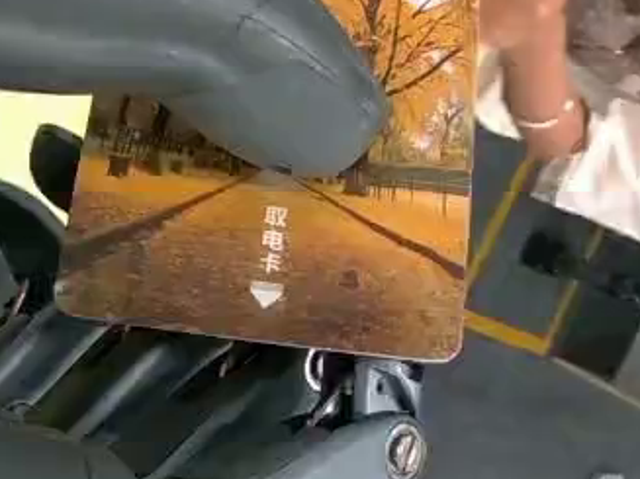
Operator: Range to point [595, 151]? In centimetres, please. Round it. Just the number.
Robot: 83
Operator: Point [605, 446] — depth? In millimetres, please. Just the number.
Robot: 3230
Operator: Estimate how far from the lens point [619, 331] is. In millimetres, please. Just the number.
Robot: 2923
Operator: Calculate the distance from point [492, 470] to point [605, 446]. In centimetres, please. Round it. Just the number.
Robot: 83
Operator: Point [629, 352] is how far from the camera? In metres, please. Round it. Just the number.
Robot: 3.02
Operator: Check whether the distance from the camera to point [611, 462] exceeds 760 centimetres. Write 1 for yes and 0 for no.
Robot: 0
